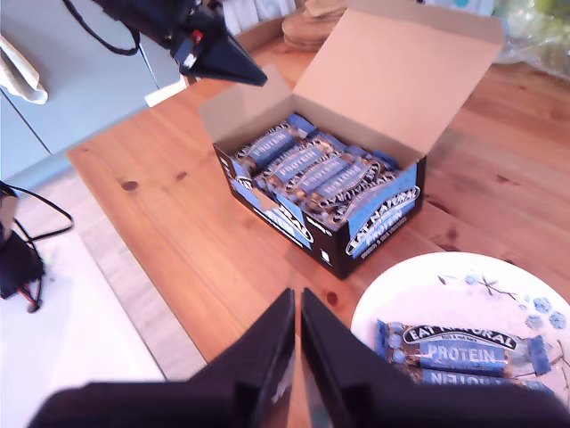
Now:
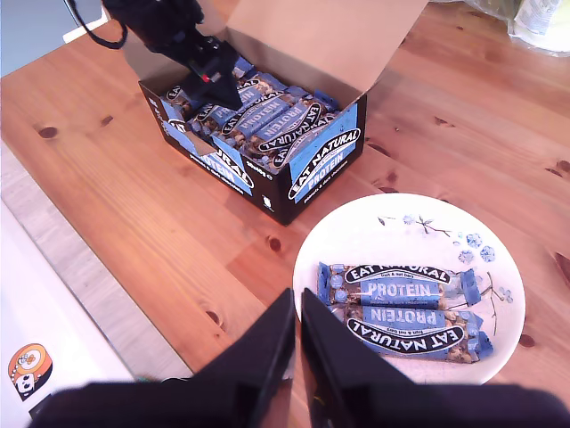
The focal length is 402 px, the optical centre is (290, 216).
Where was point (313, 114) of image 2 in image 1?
[372, 173]
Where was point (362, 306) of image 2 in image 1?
[422, 369]
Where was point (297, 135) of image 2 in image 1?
[356, 193]
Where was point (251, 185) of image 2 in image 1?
[311, 240]
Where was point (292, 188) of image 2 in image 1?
[350, 243]
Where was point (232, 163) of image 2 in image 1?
[292, 218]
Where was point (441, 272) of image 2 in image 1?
[506, 337]
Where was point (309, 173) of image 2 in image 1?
[367, 229]
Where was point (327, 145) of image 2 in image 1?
[385, 203]
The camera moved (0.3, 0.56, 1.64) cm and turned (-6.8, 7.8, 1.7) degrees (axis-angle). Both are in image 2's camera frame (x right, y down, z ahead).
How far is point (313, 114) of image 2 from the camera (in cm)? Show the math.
In image 1: (372, 173)
Lens distortion: small
Corrected for the turn = (372, 173) rotated by (6.8, -7.8, -1.7) degrees = (315, 123)
Disparity in y = 123 - 114 = 9 px, too small to triangulate
Depth ≈ 45.5 cm
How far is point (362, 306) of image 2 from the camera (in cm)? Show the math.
In image 1: (422, 369)
Lens distortion: small
Corrected for the turn = (422, 369) rotated by (6.8, -7.8, -1.7) degrees = (363, 309)
Disparity in y = 309 - 306 = 3 px, too small to triangulate
Depth ≈ 35.4 cm
